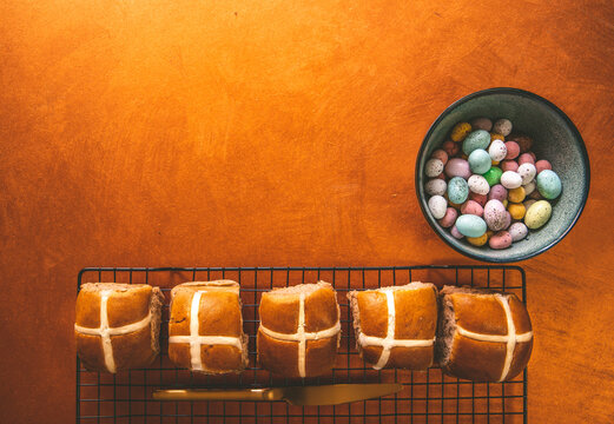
need distance the row of hot cross buns located at x=304, y=330 to the pile of mini eggs located at x=489, y=184
[1] 0.83 m
[2] 1.64 m
[3] 0.42 m
[4] 0.21 m
Answer: [4] 0.21 m
How far is the gold knife located at x=288, y=393 from me, looking through this camera?
[1] 0.72 m
[2] 0.43 m
[3] 1.19 m
Answer: [2] 0.43 m
Estimate how far from the lens the bowl rim located at x=522, y=94 is.
[1] 0.13 m
[2] 0.22 m
[3] 0.39 m
Answer: [3] 0.39 m
